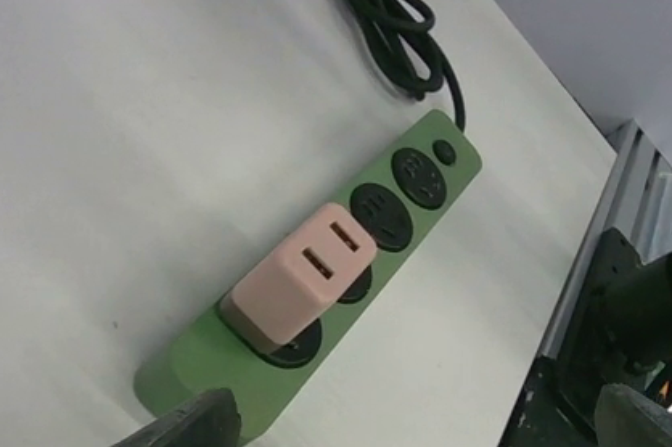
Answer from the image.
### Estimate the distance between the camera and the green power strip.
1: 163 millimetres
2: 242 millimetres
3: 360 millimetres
3

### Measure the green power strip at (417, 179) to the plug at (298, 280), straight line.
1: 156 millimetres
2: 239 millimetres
1

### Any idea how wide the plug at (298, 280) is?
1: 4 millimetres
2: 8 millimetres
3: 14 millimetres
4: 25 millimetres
4

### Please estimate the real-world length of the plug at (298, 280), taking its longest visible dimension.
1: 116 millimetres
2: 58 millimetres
2

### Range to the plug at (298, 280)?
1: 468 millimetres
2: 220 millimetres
2

